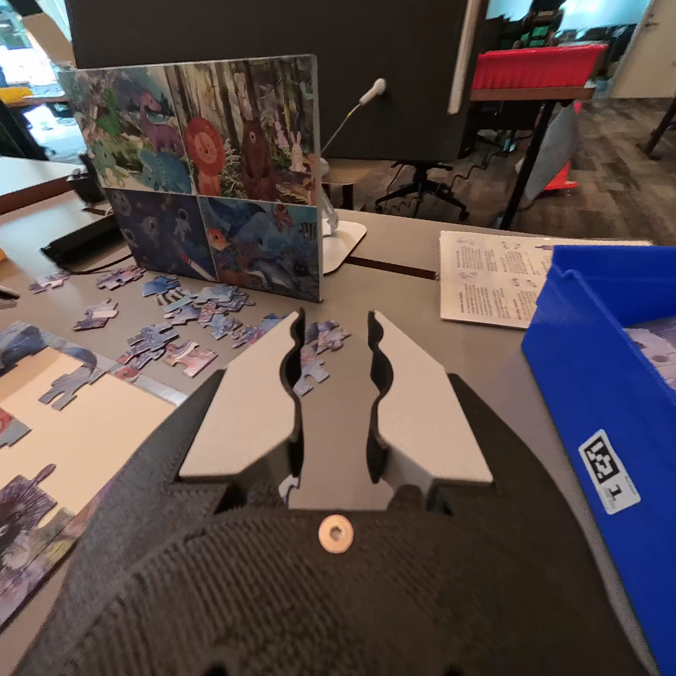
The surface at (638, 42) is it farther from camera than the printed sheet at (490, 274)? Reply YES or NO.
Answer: YES
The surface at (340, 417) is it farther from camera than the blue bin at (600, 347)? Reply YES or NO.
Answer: YES
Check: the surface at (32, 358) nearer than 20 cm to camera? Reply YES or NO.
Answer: NO
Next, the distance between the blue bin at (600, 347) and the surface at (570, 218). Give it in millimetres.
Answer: 2419 mm
